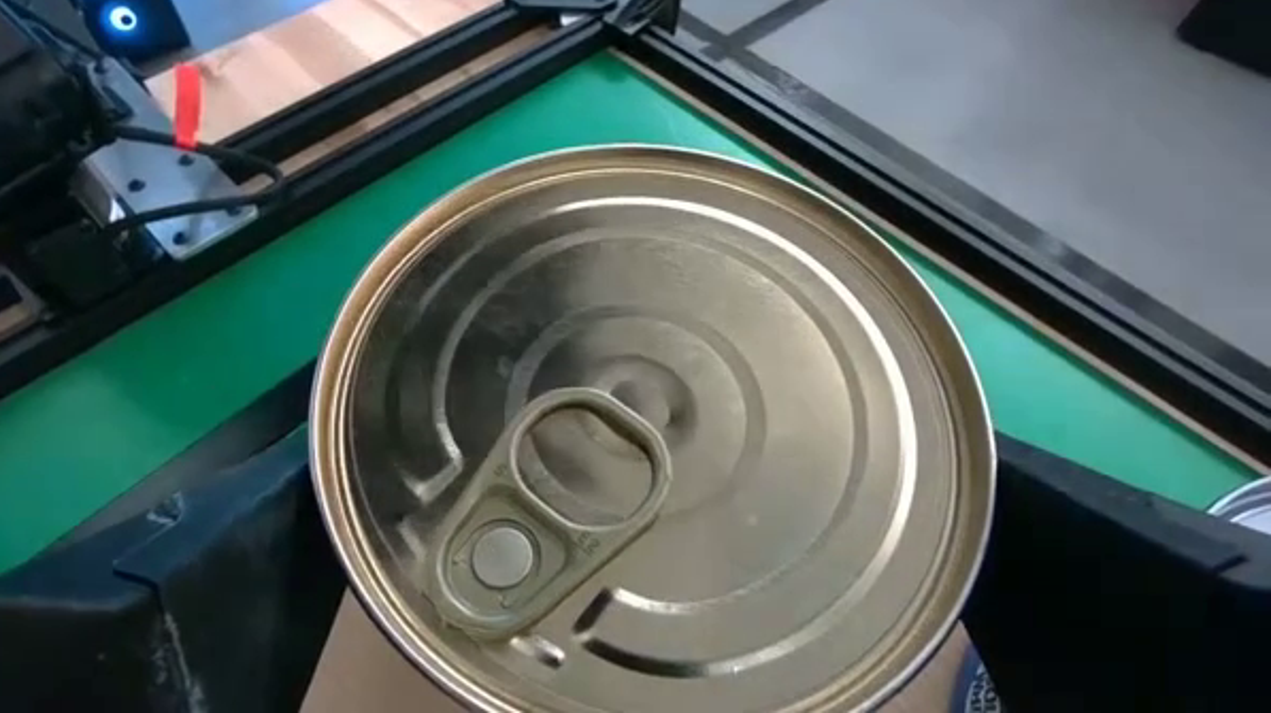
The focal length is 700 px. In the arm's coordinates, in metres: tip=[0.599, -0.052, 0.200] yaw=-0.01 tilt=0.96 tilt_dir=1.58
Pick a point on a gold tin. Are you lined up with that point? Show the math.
Gold tin: pixel (646, 426)
Where the gripper would land if lowered vertically: (654, 448)
Offset right in the picture: about -0.002 m
Offset up in the picture: about -0.007 m (as if seen from straight overhead; perspective puts the point's pixel above the landing spot)
Picture right, in the arm's axes = (cos(yaw), sin(yaw)) = (cos(-0.01), sin(-0.01)) = (1.000, -0.010)
Picture up, in the arm's axes = (-sin(yaw), cos(yaw)) = (0.010, 1.000)
Move = offset right * picture right + offset up * picture up = -0.002 * (1.000, -0.010) + (-0.007) * (0.010, 1.000) = (-0.002, -0.007) m
Target = tip + move = (0.599, -0.052) + (-0.002, -0.007) = (0.597, -0.059) m
Length of the move = sqrt((-0.002)^2 + (-0.007)^2) = 0.007 m
Lined up (within 0.02 m)? 0.007 < 0.02, so yes
